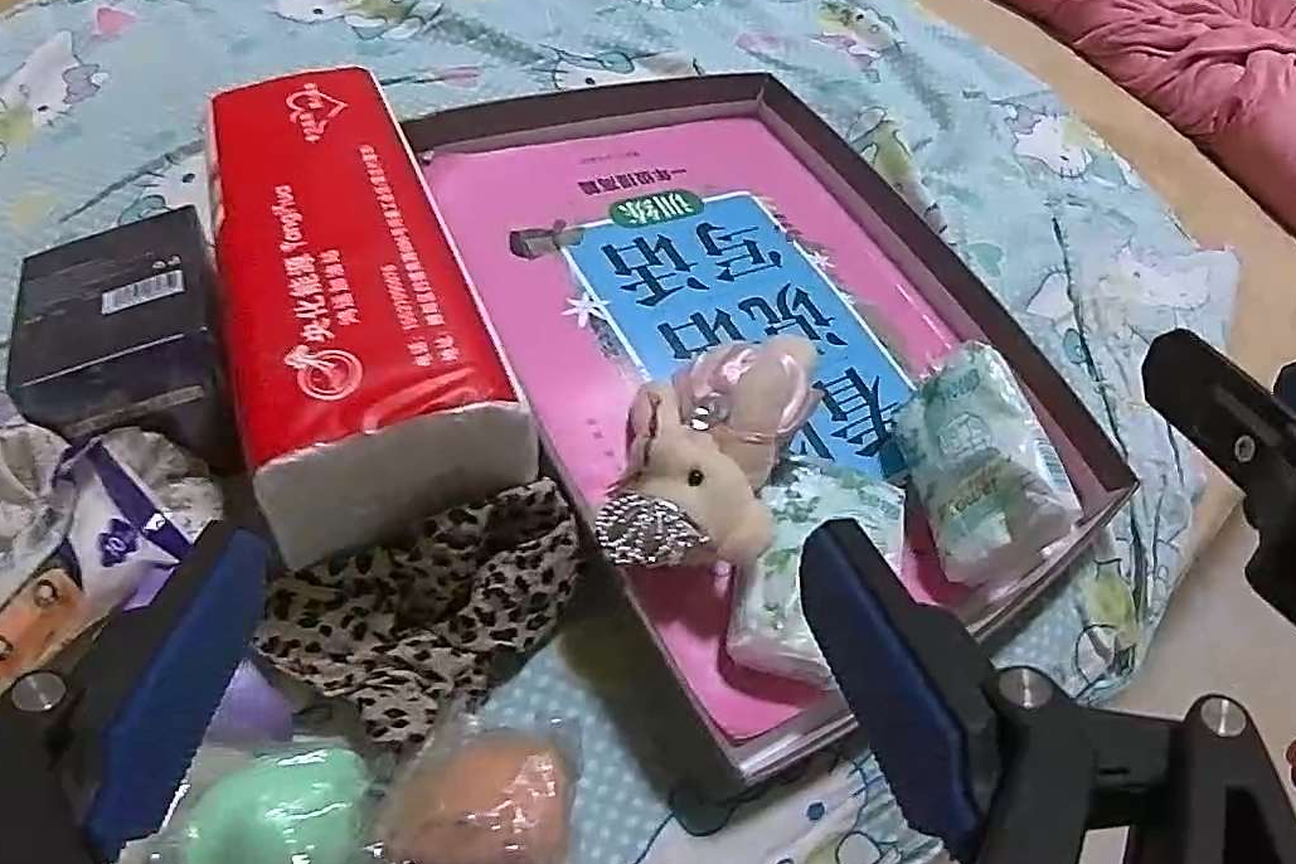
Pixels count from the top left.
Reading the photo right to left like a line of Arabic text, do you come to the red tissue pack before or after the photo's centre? After.
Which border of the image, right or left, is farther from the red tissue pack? Right.
